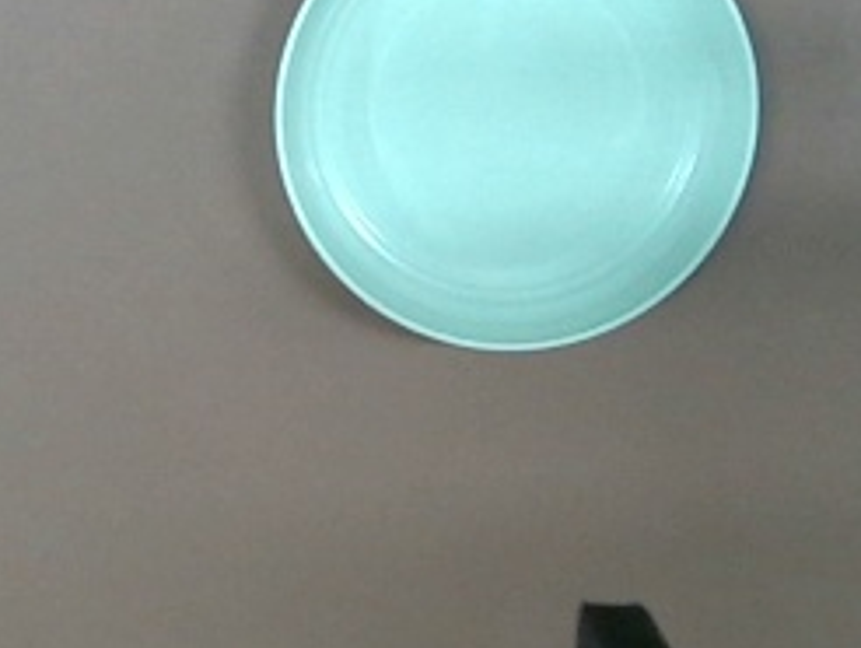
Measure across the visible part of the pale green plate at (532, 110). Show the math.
True size ≈ 18.4 cm
Endpoints: (278, 110), (757, 110)
Size in pixels = 757 − 278 = 479 px
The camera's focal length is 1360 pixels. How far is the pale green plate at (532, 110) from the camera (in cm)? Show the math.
Depth = focal length × true size / size in pixels = 1360 × 18.4 / 479 = 52.2 cm
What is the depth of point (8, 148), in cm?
54.9
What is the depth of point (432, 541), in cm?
56.4
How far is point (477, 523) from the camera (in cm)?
56.2
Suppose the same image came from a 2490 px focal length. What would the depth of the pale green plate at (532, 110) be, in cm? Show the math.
Depth = focal length × true size / size in pixels = 2490 × 18.4 / 479 = 95.6 cm
